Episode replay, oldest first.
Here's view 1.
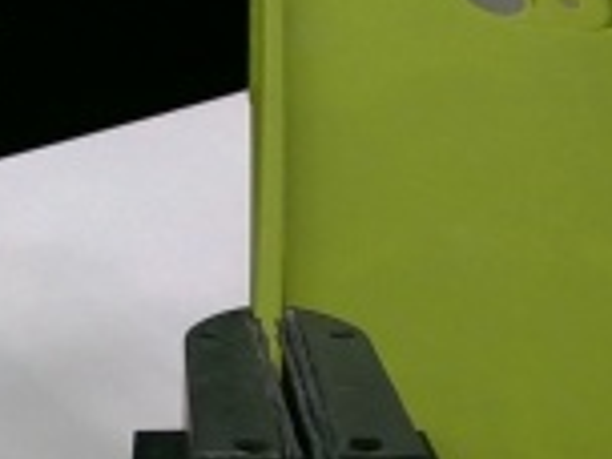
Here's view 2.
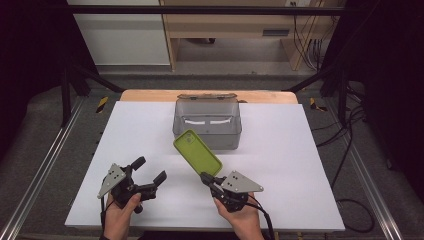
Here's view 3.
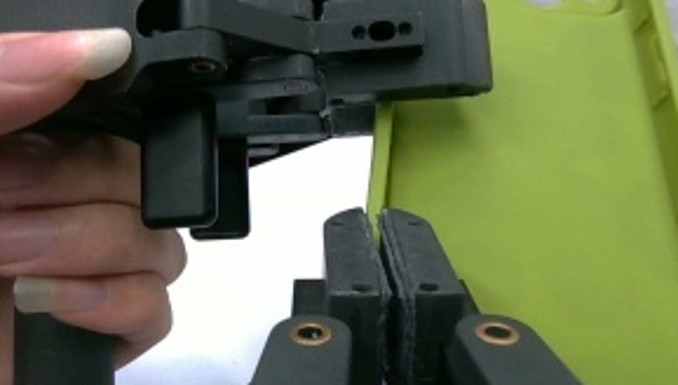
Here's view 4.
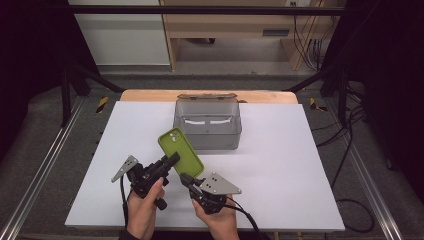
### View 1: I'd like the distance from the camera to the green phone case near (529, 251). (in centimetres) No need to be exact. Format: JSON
{"estimate_cm": 15}

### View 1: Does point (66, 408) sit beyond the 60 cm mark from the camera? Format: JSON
{"estimate": false}

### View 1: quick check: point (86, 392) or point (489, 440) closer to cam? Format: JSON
{"estimate": "point (489, 440)"}

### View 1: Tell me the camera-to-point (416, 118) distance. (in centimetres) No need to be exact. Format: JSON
{"estimate_cm": 17}

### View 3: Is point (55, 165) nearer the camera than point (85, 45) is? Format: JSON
{"estimate": false}

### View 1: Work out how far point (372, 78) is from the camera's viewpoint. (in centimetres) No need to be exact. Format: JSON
{"estimate_cm": 17}

